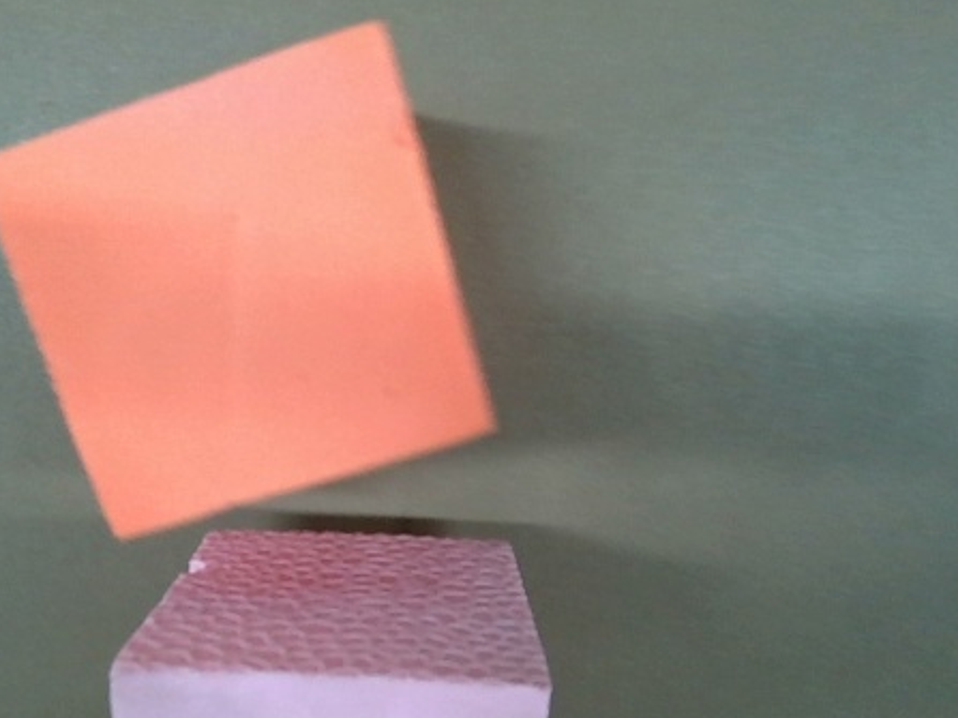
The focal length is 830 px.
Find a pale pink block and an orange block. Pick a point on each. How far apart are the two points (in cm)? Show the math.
Pale pink block: pixel (324, 691), depth ≈ 11.3 cm
Orange block: pixel (226, 245), depth ≈ 11.8 cm
Offset in the image plane ≈ 6.4 cm
Depth offset = 11.8 - 11.3 = 0.5 cm
Total distance = sqrt(offset in the image plane^2 + depth offset^2) = sqrt(6.4^2 + 0.5^2) = 6.4 cm
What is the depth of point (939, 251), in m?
0.17
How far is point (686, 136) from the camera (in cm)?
17.1
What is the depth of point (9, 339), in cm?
18.2
